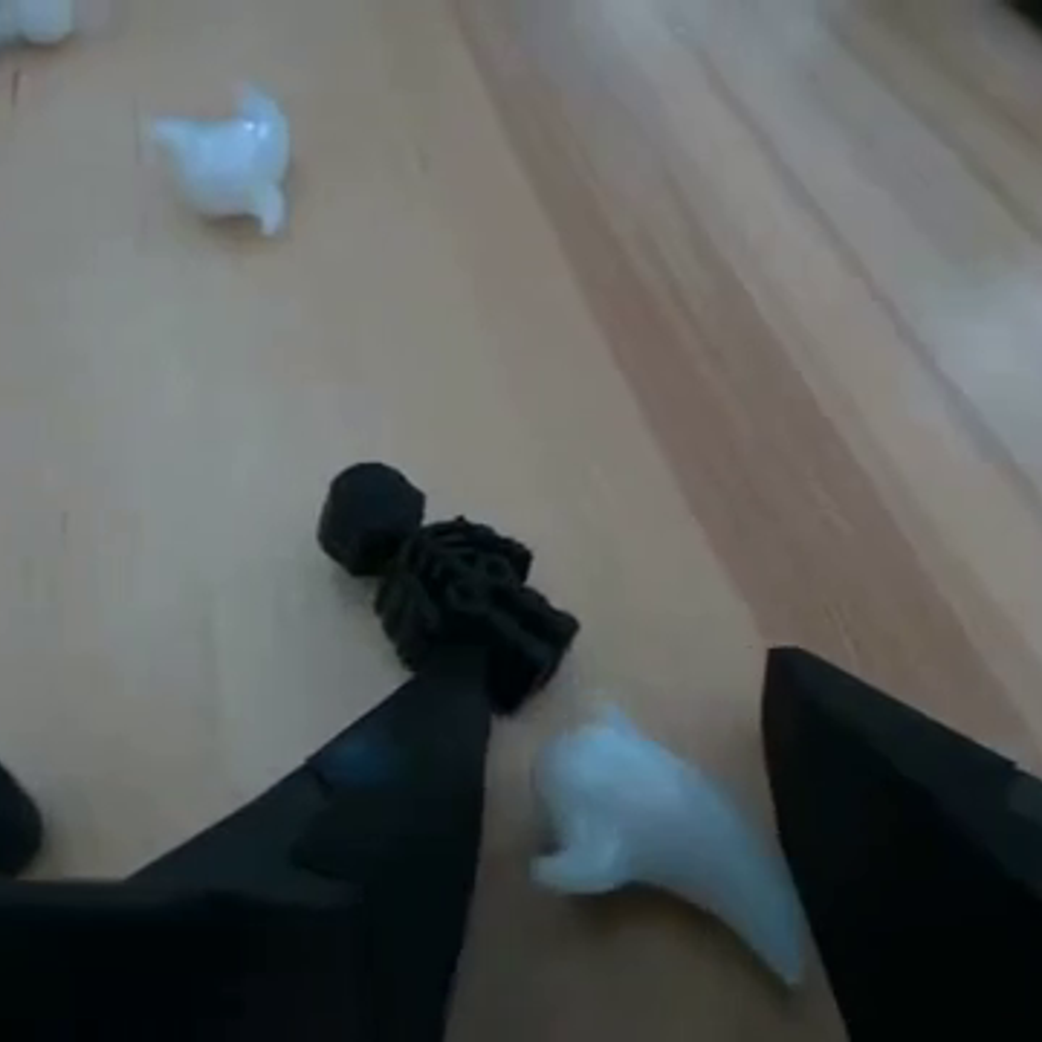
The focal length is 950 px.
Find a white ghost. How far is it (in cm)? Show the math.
Location: (652, 829)
Edge pixels: (537, 781), (787, 880)
Size in pixels = sqrt((787 - 537)**2 + (880 - 781)**2) = 269 px
Physical size ~ 2.8 cm
Distance from the camera = focal length * physical size / size in pixels = 950 * 2.8 / 269 = 9.9 cm
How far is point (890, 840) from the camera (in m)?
0.075
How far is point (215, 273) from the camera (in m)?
0.147
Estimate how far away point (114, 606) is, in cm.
11.3
